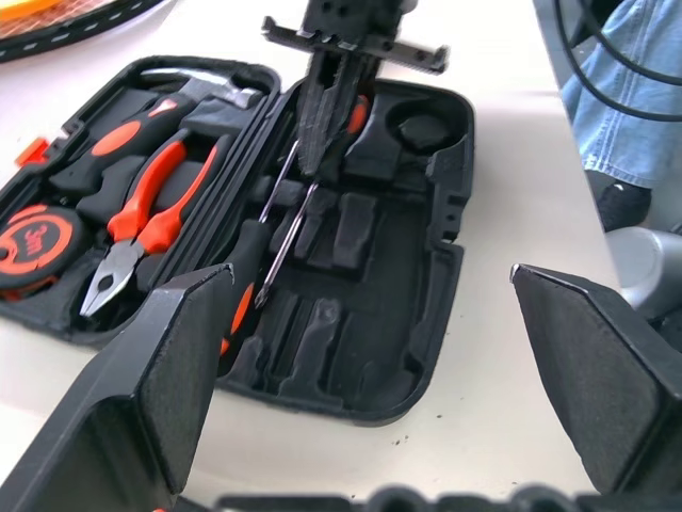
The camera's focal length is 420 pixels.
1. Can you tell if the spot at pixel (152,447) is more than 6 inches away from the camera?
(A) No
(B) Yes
A
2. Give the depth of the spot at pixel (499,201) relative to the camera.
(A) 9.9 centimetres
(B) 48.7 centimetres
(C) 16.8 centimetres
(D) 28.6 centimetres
D
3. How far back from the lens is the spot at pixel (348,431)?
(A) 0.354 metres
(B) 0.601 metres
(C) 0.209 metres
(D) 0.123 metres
C
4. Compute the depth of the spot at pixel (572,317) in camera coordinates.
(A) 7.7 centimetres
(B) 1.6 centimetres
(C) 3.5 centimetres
A
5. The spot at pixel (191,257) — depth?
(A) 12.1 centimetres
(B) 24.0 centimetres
B
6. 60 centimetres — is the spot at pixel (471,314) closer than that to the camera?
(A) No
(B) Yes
B
